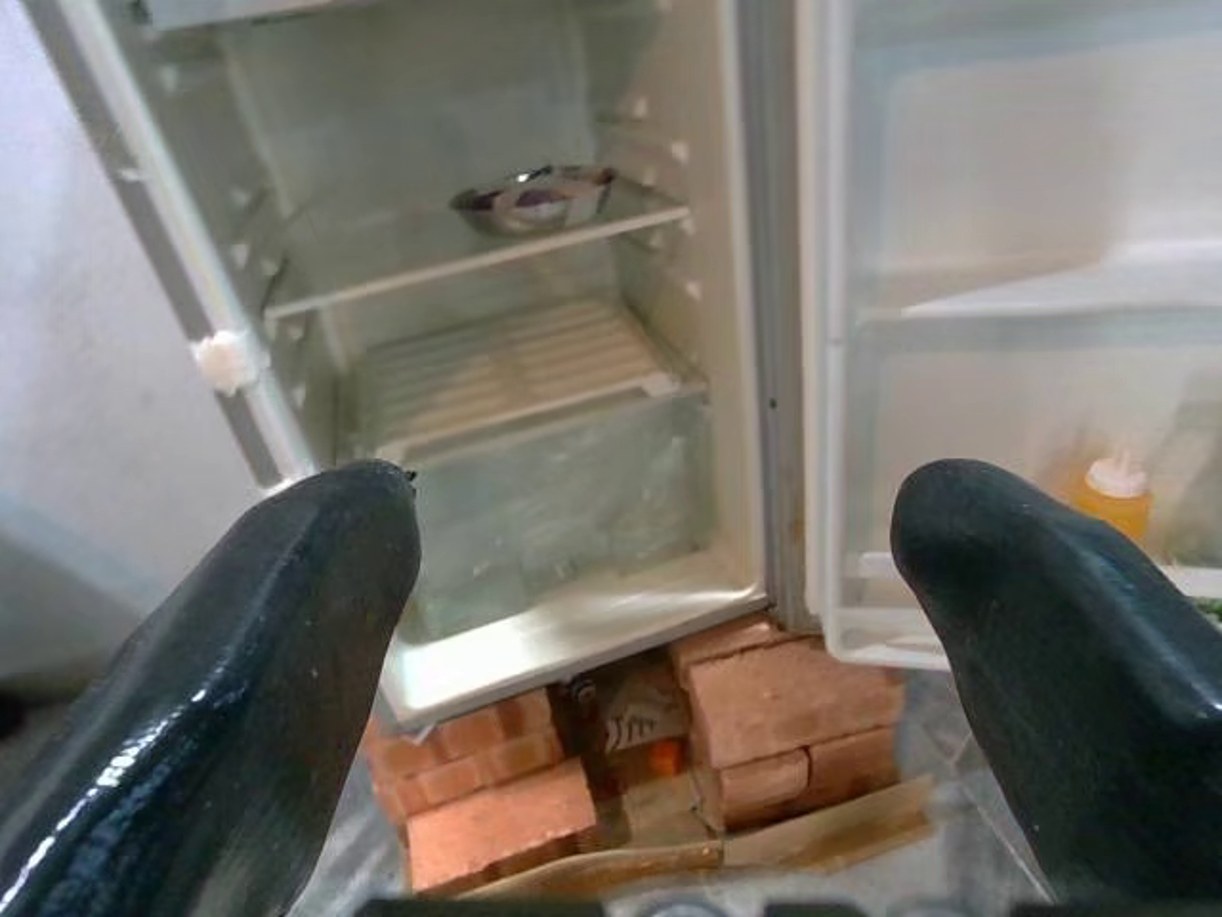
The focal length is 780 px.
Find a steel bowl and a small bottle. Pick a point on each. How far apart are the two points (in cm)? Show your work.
Steel bowl: pixel (548, 199), depth ≈ 68.1 cm
Small bottle: pixel (1114, 491), depth ≈ 59.0 cm
Offset in the image plane ≈ 50.4 cm
Depth offset = 68.1 - 59.0 = 9.1 cm
Total distance = √(offset in the image plane² + depth offset²) = √(50.4² + 9.1²) = 51.2 cm
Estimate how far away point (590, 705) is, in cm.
101.3
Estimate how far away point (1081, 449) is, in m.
0.60
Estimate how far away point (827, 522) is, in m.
0.62
